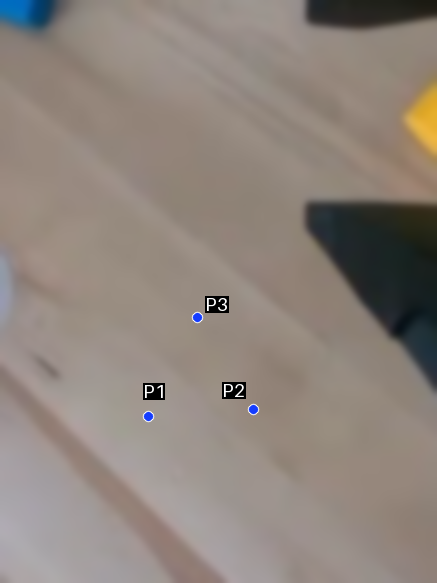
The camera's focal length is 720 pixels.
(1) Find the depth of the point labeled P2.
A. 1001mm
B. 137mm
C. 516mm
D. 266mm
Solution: D
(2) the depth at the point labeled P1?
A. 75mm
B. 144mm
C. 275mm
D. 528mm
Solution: C
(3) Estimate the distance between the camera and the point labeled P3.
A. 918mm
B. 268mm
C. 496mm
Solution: B
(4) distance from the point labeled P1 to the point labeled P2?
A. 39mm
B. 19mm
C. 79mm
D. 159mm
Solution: A
